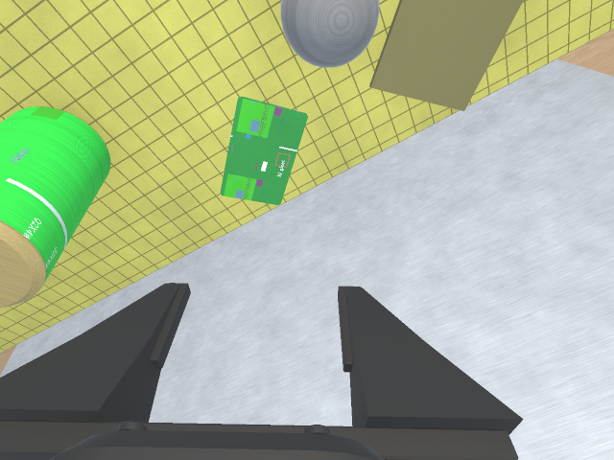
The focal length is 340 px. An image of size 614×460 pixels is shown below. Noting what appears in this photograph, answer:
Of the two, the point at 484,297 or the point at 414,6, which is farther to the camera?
the point at 484,297

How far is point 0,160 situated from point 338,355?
51.4 centimetres

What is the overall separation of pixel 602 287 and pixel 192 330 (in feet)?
2.480

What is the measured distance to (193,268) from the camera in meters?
0.948

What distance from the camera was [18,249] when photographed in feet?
0.499

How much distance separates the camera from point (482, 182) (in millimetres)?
677

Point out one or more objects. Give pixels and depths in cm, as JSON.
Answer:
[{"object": "ball", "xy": [329, 29], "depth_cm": 17.6}, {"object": "can", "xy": [43, 193], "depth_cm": 17.3}, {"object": "card", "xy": [261, 150], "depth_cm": 27.1}, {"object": "tile", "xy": [441, 48], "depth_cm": 24.2}]

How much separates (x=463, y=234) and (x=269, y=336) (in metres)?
0.416

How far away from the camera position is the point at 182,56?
22.1cm

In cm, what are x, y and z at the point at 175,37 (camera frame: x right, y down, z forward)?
(-8.4, -12.2, 21.5)

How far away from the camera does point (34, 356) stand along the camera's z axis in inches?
40.54

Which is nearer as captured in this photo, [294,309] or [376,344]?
[376,344]

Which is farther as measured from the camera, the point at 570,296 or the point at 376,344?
the point at 570,296

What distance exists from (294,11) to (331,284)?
1.814 ft

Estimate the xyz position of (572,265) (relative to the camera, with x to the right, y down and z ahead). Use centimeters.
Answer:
(38.8, 5.3, 49.4)

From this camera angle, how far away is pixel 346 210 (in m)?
0.812

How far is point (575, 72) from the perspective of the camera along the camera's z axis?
76.7 centimetres

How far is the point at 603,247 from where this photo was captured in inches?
19.31
